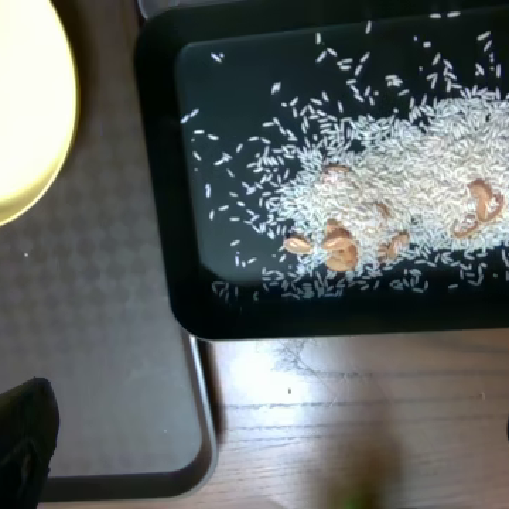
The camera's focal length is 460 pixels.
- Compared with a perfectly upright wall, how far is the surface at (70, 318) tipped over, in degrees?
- 89 deg
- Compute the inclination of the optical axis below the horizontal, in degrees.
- 72 deg
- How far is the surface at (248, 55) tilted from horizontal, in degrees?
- 1 deg
